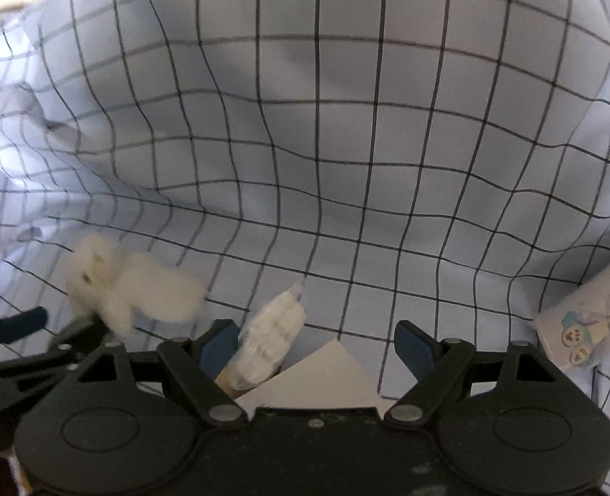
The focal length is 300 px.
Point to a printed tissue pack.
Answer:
[596, 320]

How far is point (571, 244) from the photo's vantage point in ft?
0.485

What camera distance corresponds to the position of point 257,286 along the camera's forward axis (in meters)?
0.220

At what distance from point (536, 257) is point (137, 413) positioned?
9.00 inches

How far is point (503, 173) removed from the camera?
0.143 meters

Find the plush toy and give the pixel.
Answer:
[132,291]

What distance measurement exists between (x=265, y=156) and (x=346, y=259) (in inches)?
3.83

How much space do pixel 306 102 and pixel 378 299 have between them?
13.8cm

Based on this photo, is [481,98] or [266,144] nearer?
[481,98]

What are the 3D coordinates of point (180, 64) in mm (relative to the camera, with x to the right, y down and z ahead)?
(-68, -98, 135)

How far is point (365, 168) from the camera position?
165mm

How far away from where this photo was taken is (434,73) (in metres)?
0.118

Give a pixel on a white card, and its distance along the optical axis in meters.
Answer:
(319, 384), 0.130 meters

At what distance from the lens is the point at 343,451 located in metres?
0.045

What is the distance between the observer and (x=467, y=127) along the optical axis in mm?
132

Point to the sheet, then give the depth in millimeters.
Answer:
[352, 142], 155 millimeters

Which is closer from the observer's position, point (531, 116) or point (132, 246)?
point (531, 116)

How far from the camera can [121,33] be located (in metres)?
0.117

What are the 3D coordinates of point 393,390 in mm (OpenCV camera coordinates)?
(55, 90, 175)

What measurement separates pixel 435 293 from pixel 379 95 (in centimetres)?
14.6
